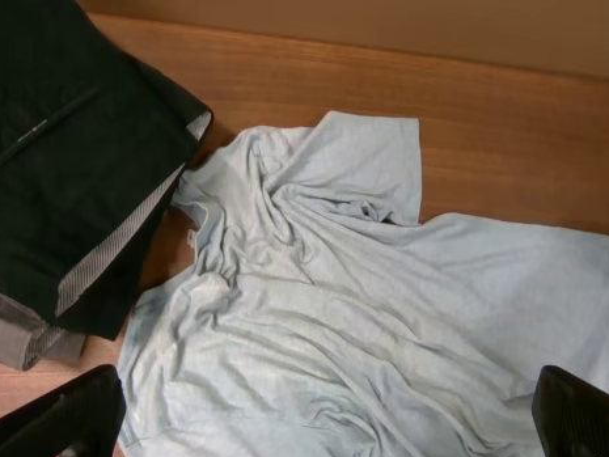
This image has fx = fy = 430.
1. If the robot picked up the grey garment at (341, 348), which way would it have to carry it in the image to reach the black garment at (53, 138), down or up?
up
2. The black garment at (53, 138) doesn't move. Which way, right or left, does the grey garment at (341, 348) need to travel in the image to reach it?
left
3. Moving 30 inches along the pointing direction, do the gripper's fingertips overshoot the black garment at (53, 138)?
yes
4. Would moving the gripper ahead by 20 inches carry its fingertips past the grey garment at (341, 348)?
yes
